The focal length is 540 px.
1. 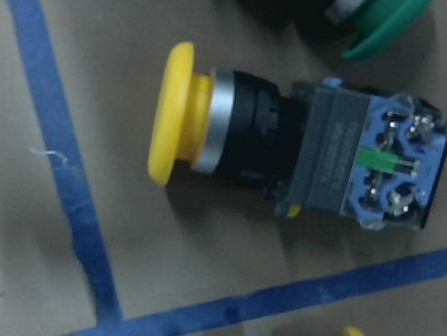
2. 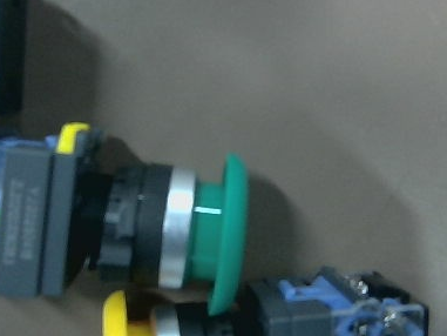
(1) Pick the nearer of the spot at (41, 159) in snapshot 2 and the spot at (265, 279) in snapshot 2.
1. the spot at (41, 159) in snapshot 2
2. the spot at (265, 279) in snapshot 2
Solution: 1. the spot at (41, 159) in snapshot 2
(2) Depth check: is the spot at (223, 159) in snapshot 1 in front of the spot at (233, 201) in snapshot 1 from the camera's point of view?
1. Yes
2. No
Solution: 1. Yes
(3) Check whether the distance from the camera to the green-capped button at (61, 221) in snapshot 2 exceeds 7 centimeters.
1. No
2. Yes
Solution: 2. Yes
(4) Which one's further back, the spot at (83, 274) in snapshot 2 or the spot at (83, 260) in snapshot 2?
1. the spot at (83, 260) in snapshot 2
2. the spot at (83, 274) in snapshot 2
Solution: 2. the spot at (83, 274) in snapshot 2
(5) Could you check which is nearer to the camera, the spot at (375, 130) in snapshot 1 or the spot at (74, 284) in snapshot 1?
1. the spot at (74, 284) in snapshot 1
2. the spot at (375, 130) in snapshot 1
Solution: 2. the spot at (375, 130) in snapshot 1
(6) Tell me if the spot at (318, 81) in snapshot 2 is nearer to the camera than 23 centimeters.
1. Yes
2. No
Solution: 1. Yes
